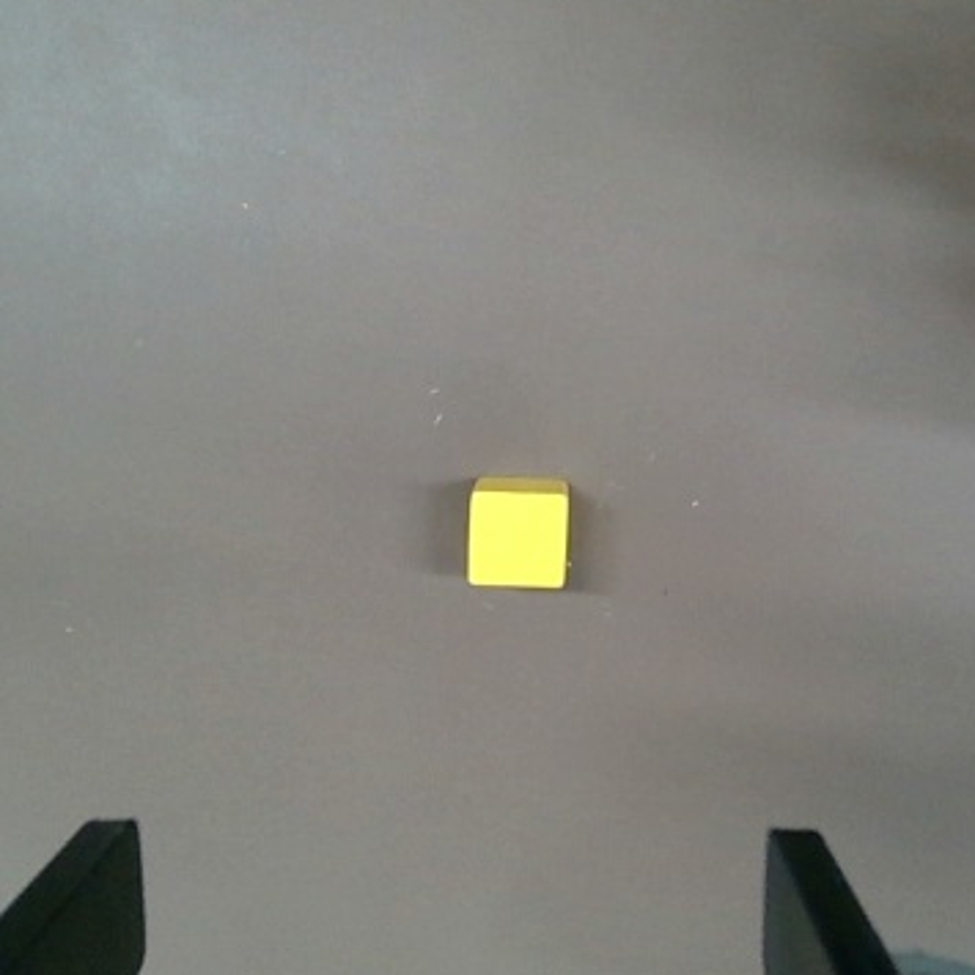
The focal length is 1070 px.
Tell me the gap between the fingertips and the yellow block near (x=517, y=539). 0.375 metres
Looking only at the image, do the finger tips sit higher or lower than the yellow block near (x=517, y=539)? lower
